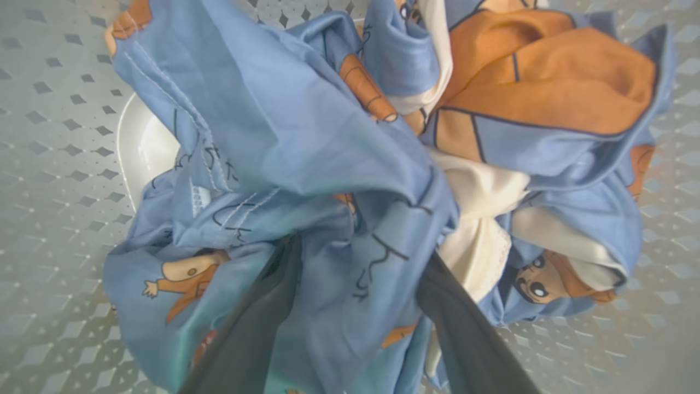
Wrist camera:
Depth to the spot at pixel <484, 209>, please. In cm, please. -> 11.7 centimetres
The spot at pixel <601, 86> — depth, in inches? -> 3.8 inches
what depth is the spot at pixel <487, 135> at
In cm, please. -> 10.9 centimetres
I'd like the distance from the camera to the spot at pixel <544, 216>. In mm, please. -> 122 millimetres
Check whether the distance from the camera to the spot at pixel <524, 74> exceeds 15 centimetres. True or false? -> false
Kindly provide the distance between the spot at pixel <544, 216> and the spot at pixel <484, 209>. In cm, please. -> 3.2 centimetres
